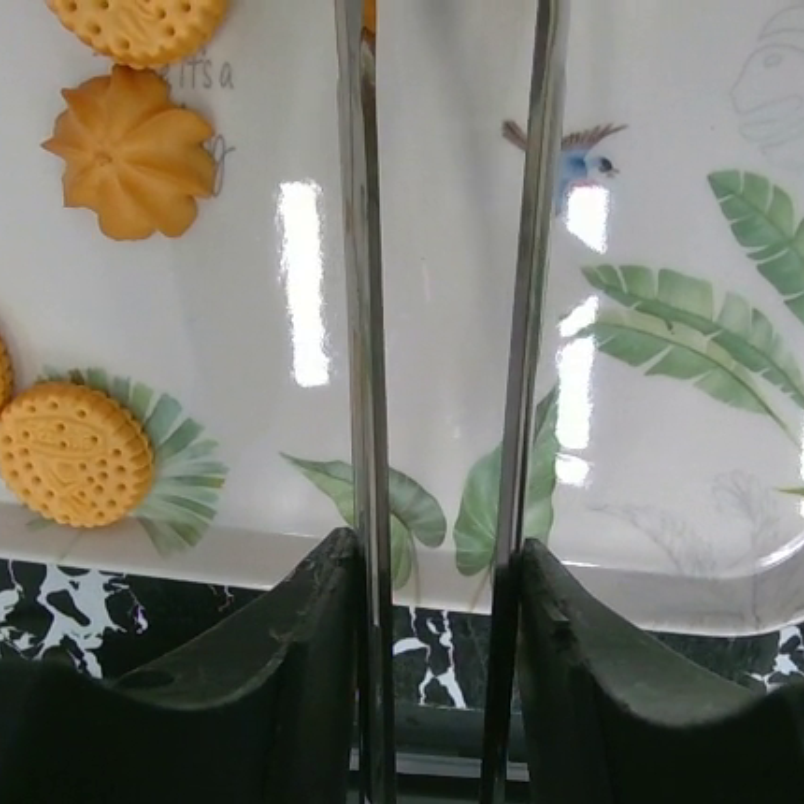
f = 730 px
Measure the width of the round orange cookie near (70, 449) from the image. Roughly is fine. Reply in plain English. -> Measured across, the round orange cookie near (70, 449) comes to 5 cm.
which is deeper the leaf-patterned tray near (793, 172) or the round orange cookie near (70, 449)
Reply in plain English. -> When the leaf-patterned tray near (793, 172) and the round orange cookie near (70, 449) are compared by camera distance, the farther is the round orange cookie.
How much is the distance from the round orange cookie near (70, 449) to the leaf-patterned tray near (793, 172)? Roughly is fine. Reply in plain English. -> The segment joining the round orange cookie near (70, 449) and the leaf-patterned tray near (793, 172) has a length of 22 cm.
